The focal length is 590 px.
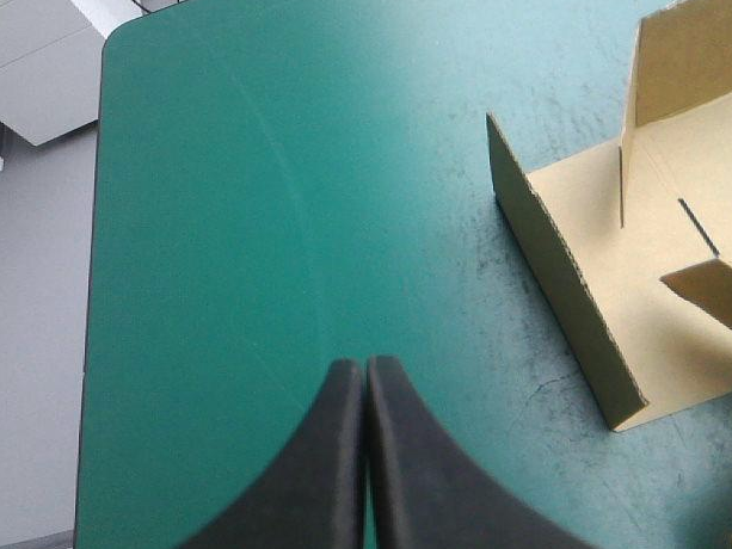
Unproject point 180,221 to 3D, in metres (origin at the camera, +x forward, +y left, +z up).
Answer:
(0.481, 0.152, 0.044)

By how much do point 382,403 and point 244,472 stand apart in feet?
1.08

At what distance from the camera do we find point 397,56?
48.3 centimetres

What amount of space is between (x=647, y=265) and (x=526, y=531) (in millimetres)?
352

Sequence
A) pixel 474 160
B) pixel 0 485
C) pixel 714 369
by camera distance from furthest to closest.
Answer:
pixel 0 485 → pixel 474 160 → pixel 714 369

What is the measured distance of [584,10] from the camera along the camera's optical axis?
1.497 feet

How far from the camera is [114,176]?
1.697 ft

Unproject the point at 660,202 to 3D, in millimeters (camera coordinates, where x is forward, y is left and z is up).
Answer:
(385, -190, 47)

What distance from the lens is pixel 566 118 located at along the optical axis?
0.43 m

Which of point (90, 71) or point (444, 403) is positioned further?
point (90, 71)

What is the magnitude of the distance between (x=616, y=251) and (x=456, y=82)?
0.18m

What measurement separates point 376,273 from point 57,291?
46.43 inches

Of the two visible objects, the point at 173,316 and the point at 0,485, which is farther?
the point at 0,485

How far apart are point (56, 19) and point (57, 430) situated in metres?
0.88

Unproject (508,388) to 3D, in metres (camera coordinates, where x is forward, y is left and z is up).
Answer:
(0.373, -0.088, -0.071)

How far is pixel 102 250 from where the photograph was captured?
0.49 meters

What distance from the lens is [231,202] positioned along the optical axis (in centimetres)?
47.5

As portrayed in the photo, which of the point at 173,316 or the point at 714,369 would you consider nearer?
the point at 714,369

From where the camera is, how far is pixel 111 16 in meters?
1.42

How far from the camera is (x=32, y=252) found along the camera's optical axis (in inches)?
55.93

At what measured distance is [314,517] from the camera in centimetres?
6.8

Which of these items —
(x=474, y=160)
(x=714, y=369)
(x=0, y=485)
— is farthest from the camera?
(x=0, y=485)

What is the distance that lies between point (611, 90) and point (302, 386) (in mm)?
304
